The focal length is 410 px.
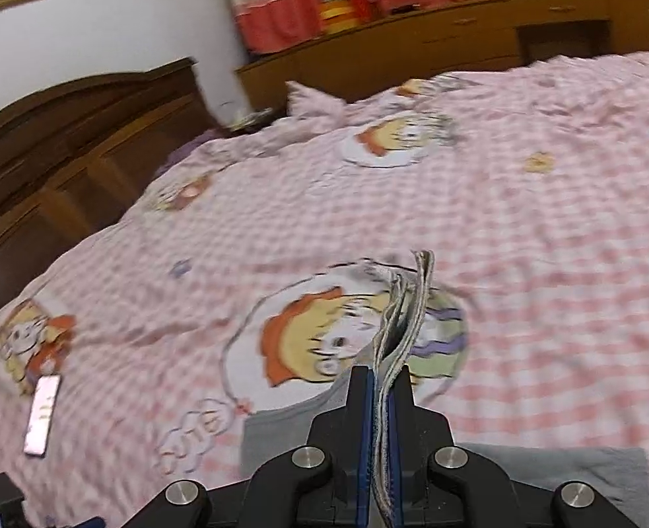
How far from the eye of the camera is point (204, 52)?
2.093 meters

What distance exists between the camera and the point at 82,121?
4.316ft

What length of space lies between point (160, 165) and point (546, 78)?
1406 mm

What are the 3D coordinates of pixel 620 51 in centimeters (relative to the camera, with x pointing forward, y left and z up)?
(157.4, -157.8, 120.9)

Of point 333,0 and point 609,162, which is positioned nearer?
point 609,162

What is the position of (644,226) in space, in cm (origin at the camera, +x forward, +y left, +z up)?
(39.2, -39.6, 5.1)

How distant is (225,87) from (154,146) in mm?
934

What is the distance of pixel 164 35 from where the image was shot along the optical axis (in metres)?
1.782

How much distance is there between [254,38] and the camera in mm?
2313

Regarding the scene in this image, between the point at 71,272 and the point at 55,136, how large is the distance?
27.15 inches

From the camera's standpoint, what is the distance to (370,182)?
745 millimetres

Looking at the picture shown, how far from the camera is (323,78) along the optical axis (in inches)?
88.31

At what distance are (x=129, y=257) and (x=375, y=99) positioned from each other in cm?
92.3

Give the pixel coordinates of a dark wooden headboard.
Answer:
[20,173]

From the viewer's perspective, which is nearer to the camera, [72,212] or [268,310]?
[268,310]

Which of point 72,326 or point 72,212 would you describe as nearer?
point 72,326

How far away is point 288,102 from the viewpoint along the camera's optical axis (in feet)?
7.799

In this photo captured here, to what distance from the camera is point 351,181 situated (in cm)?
77.8
